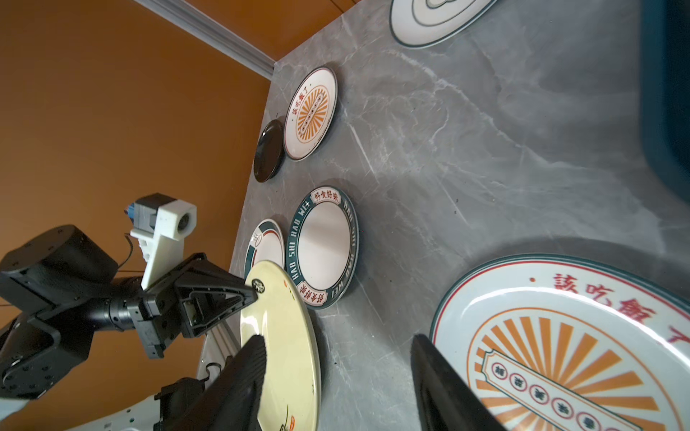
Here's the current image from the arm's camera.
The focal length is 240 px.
If someone dragged the cream-yellow plate located at column 276, row 318 to the green-rimmed white plate located at column 322, row 249, would that drag bring the object closer to the camera or farther from it? Farther
So in this frame, is the cream-yellow plate located at column 276, row 318 off to the right or the left of the gripper? Left
To place the cream-yellow plate located at column 276, row 318 at the green-rimmed white plate located at column 322, row 249, would a person move it down or up in the picture? Up
On which side of the green-rimmed white plate located at column 322, row 249 do the gripper's jaws appear in the photo, left or right? Right
